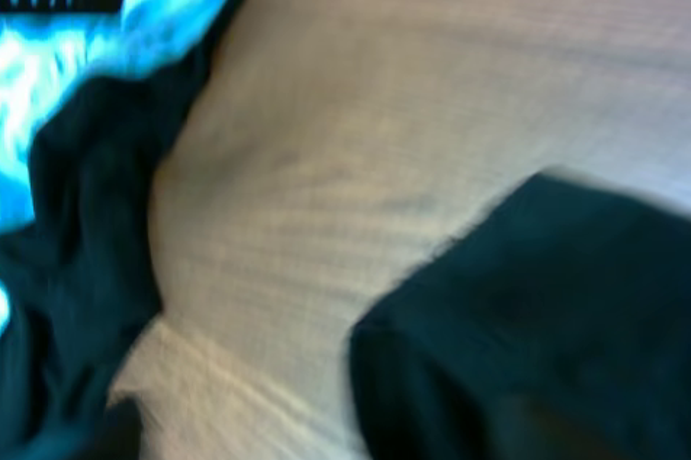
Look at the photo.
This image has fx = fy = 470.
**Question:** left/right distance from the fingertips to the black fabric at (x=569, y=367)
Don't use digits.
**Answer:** Ten centimetres to the right.

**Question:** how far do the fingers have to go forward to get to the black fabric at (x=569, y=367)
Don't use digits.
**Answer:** Eight centimetres.

